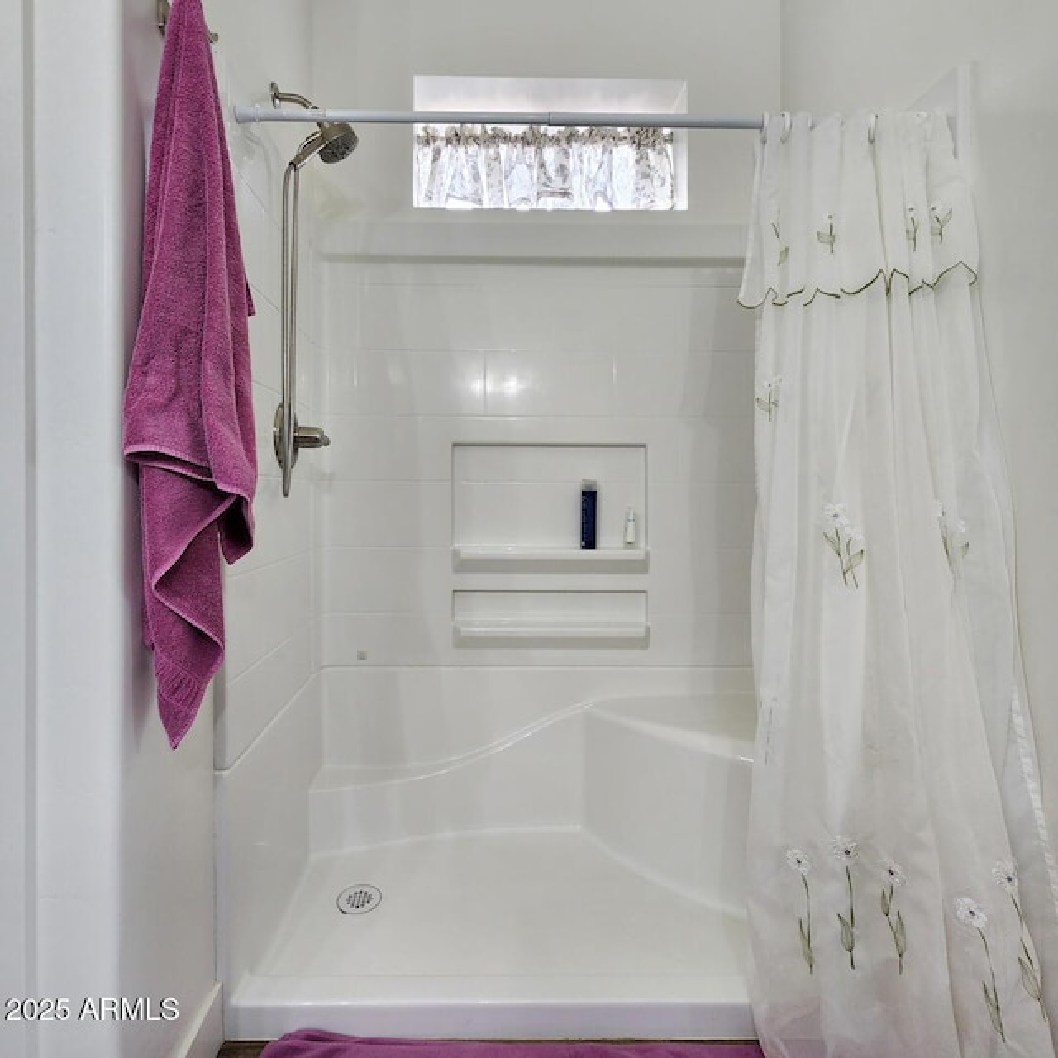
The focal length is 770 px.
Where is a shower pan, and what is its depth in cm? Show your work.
Position in the image: (524, 886)
Endpoints: (232, 981), (743, 822)
Span in pixels = sqrt((743 - 232)^2 + (981 - 822)^2) = 535 px
Physical span: about 124.1 cm
Distance from the camera = focal length * physical span / span in pixels = 770 * 124.1 / 535 = 178.6 cm
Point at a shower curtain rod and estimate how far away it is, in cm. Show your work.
Position in the image: (493, 116)
Endpoints: (235, 111), (761, 121)
Span in pixels = sqrt((761 - 235)^2 + (121 - 111)^2) = 526 px
Physical span: about 101.0 cm
Distance from the camera = focal length * physical span / span in pixels = 770 * 101.0 / 526 = 147.9 cm
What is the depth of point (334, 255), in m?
2.106
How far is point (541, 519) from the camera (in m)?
2.186
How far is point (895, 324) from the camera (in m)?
1.394
